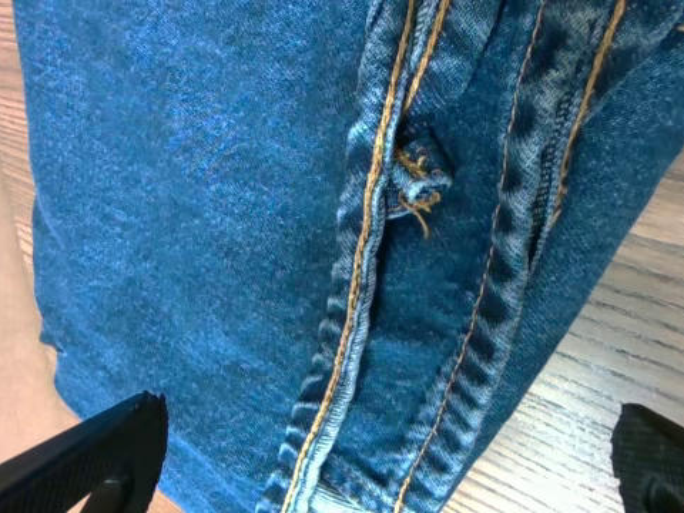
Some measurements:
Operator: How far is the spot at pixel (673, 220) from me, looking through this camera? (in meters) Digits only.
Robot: 0.121
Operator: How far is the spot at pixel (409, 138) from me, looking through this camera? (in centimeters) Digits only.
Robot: 11.4
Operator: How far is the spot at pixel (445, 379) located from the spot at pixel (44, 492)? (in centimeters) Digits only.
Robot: 9.8
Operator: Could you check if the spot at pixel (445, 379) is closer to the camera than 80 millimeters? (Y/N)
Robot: N.
